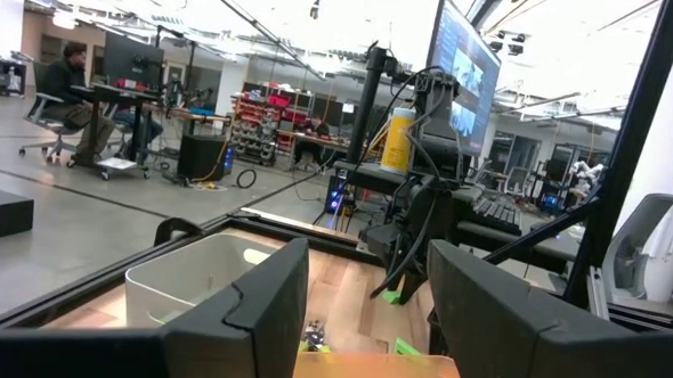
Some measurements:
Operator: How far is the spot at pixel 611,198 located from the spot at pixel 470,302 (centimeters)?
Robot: 80.9 cm
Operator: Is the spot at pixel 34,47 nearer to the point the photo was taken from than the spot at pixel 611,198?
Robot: no
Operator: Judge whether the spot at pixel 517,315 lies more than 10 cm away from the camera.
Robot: no
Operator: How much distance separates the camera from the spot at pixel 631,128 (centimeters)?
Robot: 67.8 cm
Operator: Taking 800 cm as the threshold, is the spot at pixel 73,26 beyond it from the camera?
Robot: no
